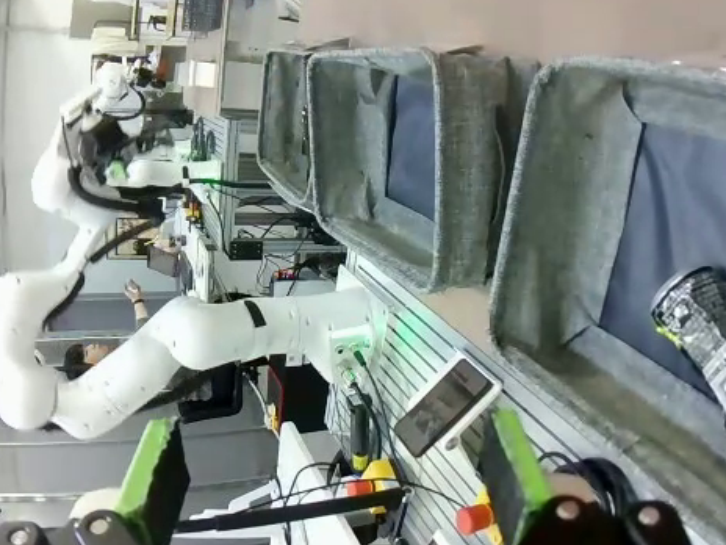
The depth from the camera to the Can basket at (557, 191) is 41 centimeters.
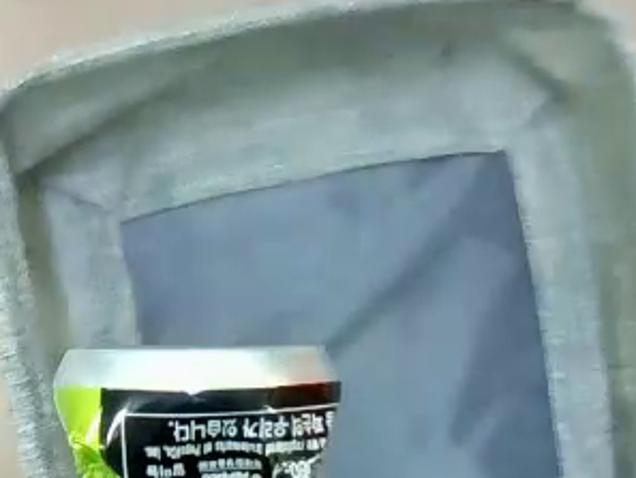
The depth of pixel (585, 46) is 26 centimeters.
